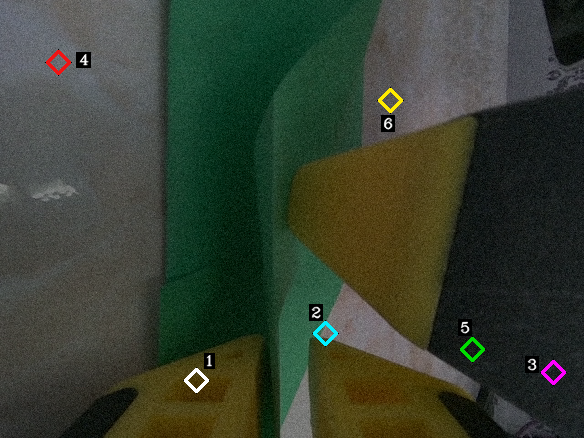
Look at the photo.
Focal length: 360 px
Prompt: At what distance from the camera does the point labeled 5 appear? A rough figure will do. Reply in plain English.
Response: Somewhere near 2 in.

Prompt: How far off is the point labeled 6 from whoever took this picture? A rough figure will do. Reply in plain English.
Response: 7 in or so.

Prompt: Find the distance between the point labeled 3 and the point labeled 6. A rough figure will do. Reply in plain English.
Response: Roughly 6 in in a straight line.

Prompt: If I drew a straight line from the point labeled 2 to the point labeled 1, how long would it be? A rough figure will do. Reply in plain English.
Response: Best guess: 3 in.

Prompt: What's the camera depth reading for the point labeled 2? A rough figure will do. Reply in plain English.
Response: 5 in or so.

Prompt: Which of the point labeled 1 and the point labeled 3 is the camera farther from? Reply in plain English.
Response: The point labeled 1 is the farther one.

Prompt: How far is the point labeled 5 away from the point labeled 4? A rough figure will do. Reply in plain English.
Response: Straight line: 3 in.

